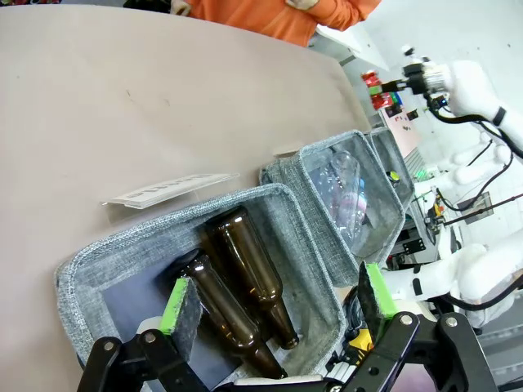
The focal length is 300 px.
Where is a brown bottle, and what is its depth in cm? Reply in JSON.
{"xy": [231, 232], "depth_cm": 32.2}
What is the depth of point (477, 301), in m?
0.642
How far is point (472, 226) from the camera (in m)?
2.520
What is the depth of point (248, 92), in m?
0.512
